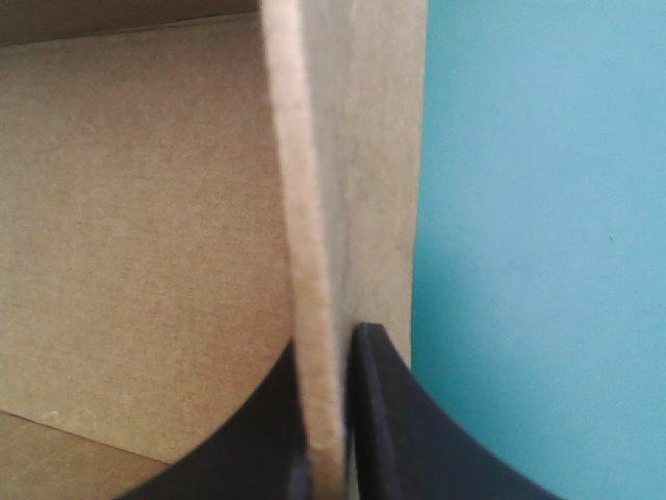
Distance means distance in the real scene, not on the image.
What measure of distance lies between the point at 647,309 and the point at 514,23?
204mm

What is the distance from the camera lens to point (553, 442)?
0.955 feet

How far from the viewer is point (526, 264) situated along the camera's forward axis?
1.042 ft

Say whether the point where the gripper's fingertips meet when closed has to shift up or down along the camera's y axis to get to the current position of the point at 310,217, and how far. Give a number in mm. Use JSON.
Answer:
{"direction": "up", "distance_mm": 33}

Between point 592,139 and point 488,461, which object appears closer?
point 488,461

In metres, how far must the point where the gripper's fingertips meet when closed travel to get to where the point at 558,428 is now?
0.226

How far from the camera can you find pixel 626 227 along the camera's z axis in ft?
1.002

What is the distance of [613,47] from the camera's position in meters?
0.332

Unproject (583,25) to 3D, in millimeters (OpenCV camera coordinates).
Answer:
(165, -132, 342)

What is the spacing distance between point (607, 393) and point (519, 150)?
0.152m

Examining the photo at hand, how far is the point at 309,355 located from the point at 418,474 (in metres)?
0.023

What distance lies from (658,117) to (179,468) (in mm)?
344

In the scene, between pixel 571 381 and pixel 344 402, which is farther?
pixel 571 381

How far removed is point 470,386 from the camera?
0.311 metres

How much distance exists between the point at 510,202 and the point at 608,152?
0.210ft

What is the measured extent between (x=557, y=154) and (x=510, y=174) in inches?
1.19

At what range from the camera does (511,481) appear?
0.064 m

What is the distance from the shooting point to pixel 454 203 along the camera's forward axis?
339 millimetres

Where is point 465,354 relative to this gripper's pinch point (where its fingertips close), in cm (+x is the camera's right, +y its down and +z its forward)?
(8.0, 4.7, 19.4)

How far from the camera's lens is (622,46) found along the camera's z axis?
331 mm

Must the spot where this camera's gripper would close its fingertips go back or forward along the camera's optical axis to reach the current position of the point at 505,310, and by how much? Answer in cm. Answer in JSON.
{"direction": "forward", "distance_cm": 19.2}

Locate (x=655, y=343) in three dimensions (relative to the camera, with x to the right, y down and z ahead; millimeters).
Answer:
(179, 65, 287)

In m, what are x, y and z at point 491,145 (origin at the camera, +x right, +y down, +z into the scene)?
(0.106, -0.053, 0.341)

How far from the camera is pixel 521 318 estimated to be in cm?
31.1

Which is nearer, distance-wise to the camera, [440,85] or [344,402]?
[344,402]
